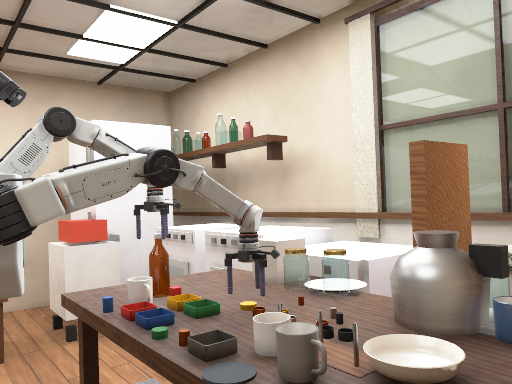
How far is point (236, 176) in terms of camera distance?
462.9 centimetres

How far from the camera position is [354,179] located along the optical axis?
132.22 inches

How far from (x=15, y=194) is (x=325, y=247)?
6.017 ft

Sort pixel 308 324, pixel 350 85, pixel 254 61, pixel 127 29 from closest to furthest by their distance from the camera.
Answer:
pixel 308 324, pixel 350 85, pixel 127 29, pixel 254 61

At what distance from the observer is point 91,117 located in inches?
204.35

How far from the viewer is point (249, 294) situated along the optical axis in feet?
5.314

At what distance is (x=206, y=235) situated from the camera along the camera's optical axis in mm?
2982

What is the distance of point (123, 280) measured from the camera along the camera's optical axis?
3967mm

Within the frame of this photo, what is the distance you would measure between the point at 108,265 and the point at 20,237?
2944 millimetres

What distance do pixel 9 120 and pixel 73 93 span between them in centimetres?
77.2

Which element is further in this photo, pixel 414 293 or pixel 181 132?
pixel 181 132

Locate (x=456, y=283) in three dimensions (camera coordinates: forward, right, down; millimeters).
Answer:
(1067, 500, 228)

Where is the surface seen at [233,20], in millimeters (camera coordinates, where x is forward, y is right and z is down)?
(3592, -189, -1442)

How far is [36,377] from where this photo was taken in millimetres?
2786

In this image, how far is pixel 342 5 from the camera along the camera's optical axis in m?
3.382

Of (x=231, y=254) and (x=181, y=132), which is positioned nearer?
(x=231, y=254)

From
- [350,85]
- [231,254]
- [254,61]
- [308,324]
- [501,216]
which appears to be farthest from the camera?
[254,61]

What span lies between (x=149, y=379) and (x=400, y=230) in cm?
191.5

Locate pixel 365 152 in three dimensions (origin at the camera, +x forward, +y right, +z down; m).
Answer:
(3.172, 0.813, -0.293)

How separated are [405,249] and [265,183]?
2148mm

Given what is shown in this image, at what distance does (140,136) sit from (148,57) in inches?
35.96

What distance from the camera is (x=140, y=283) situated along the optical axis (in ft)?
4.775

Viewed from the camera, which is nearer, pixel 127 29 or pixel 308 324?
pixel 308 324
